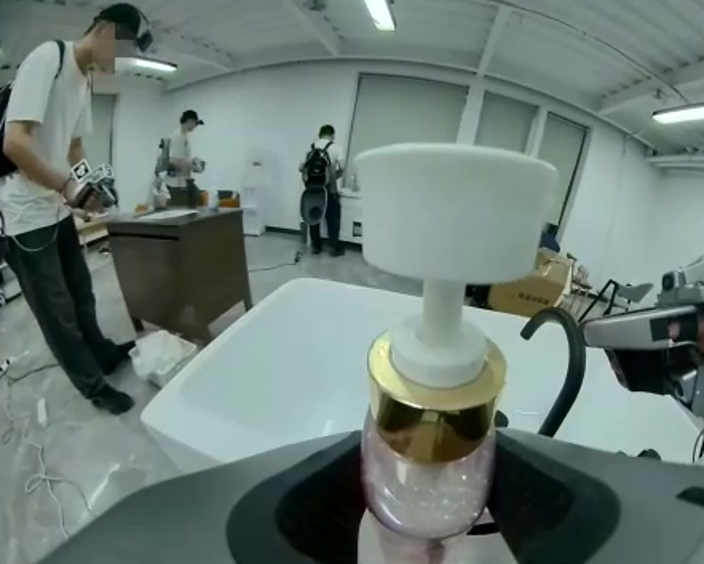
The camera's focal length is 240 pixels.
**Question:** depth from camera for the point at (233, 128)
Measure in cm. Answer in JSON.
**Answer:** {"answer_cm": 376.5}

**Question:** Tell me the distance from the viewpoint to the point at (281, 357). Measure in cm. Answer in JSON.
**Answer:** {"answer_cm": 65.0}

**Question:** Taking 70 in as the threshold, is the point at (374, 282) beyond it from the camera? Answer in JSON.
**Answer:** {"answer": true}

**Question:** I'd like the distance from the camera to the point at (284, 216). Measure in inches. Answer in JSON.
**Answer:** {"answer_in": 159.5}

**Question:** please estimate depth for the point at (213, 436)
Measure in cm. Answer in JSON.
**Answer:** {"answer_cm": 36.3}

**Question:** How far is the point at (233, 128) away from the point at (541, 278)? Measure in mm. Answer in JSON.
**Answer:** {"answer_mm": 4945}

